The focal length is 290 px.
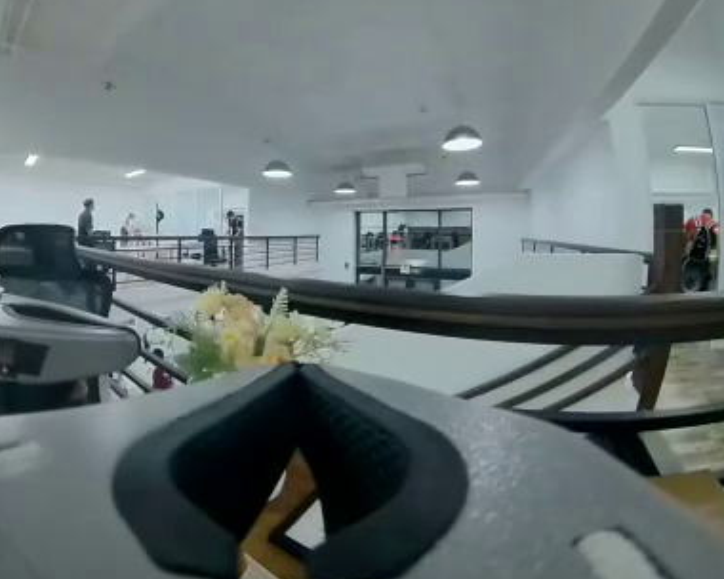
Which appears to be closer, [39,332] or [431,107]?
[39,332]

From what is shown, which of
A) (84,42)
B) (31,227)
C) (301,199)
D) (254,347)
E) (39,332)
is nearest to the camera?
(39,332)

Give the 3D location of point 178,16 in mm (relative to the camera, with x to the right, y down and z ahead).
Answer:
(-1720, -2667, 1660)

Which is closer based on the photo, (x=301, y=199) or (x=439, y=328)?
(x=439, y=328)

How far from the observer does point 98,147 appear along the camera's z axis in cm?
291.2

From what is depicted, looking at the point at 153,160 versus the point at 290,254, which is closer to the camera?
the point at 153,160

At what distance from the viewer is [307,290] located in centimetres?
60.6

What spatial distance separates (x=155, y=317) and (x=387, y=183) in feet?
17.84

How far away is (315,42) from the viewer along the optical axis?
94.45 inches

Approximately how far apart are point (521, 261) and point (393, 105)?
10.202 ft

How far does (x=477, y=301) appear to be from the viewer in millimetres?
496

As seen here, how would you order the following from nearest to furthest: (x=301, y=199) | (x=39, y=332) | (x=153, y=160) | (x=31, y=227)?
1. (x=39, y=332)
2. (x=31, y=227)
3. (x=153, y=160)
4. (x=301, y=199)

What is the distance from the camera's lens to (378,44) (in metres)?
2.51

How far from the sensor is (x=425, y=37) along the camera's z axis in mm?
2401

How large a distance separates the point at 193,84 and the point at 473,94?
12.741 ft

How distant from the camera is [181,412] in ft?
0.20

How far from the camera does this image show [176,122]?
3267 mm

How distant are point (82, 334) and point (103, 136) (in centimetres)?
507.1

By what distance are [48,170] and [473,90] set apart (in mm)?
6915

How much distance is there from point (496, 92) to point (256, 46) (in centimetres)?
322.1

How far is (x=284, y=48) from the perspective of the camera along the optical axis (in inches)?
95.35

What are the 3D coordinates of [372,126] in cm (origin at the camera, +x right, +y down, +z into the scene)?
(25.8, -264.2, 430.4)

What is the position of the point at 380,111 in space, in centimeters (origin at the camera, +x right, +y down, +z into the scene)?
(36.5, -262.6, 384.6)
